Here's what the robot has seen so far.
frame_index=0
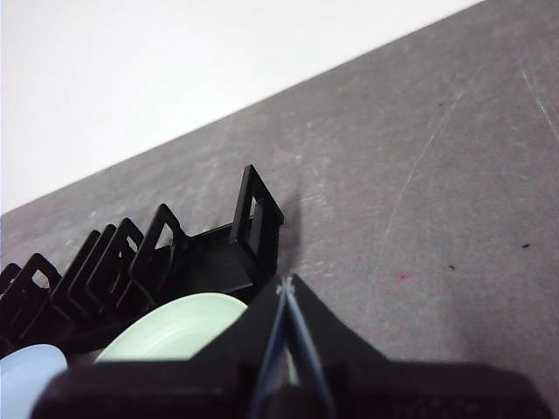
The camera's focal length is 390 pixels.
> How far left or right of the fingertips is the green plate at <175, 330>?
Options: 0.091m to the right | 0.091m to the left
0.091m to the left
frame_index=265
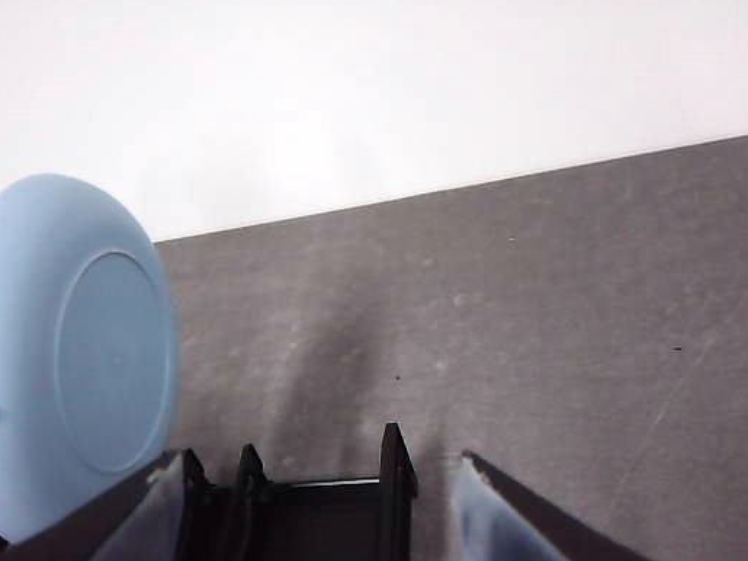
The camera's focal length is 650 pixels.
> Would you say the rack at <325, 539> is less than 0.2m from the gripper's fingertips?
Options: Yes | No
No
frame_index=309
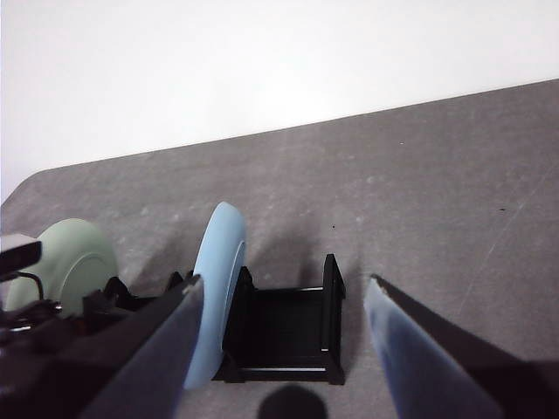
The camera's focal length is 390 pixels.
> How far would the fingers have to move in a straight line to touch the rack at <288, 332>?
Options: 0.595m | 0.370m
0.370m
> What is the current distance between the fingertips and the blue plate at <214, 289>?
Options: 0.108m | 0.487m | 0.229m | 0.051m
0.229m
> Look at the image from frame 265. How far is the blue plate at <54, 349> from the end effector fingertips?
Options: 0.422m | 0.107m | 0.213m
0.213m
